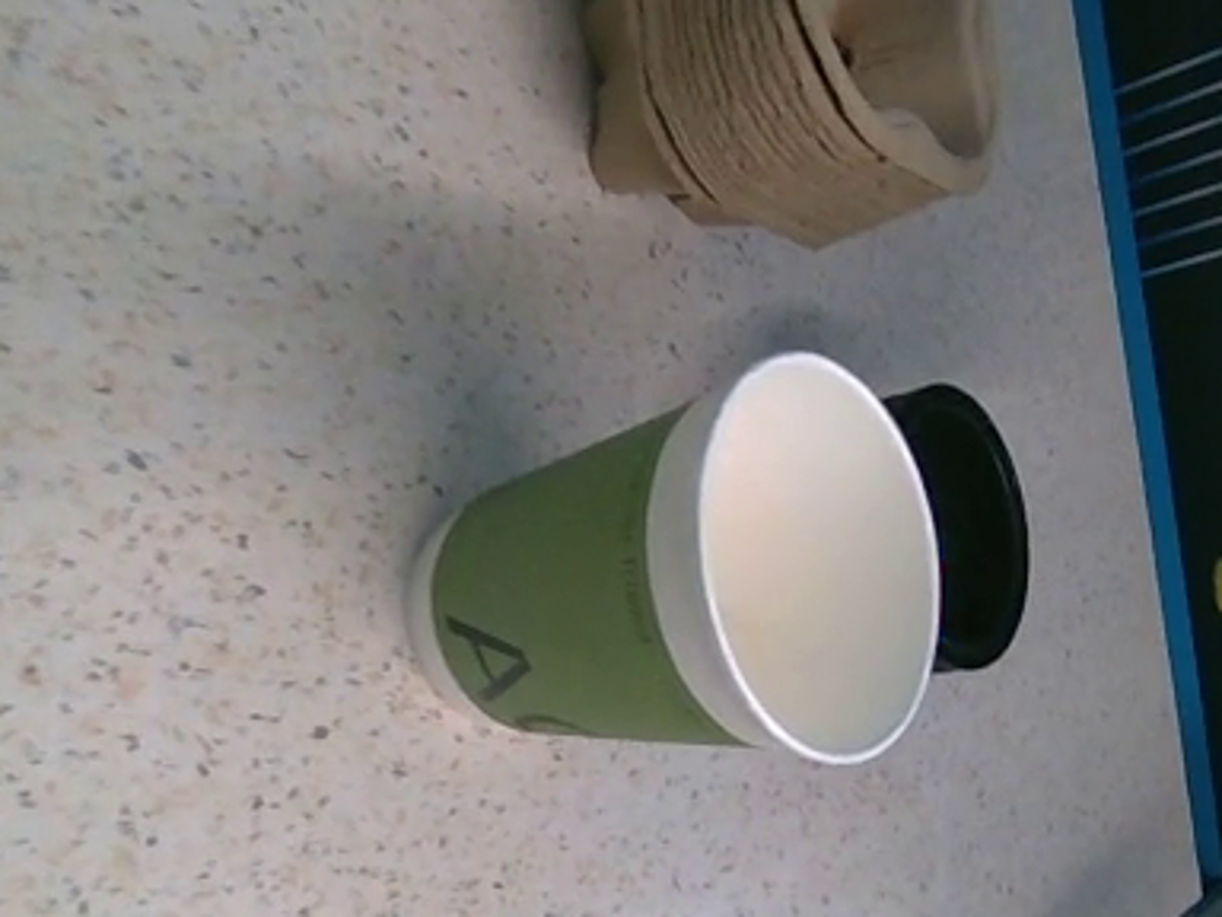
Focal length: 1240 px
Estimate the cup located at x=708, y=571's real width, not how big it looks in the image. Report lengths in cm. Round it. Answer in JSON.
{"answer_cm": 7}
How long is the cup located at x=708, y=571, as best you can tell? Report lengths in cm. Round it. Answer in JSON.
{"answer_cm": 12}
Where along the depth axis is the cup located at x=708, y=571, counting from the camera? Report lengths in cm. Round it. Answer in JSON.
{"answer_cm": 23}
